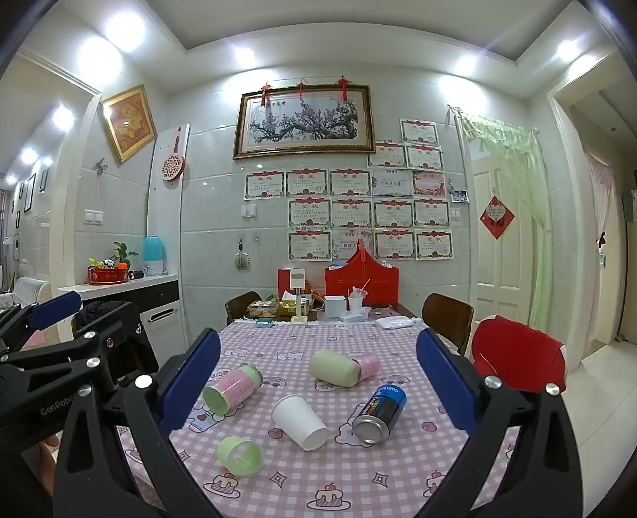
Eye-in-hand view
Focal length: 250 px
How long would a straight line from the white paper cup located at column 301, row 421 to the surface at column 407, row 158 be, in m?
1.624 meters
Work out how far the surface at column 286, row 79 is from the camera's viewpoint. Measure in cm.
151.9 centimeters
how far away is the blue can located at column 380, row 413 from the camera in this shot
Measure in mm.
322 millimeters
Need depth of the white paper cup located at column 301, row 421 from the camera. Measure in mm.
324 millimeters
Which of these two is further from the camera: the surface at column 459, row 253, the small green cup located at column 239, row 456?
The surface at column 459, row 253
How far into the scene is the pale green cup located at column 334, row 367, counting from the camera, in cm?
51.2 centimeters
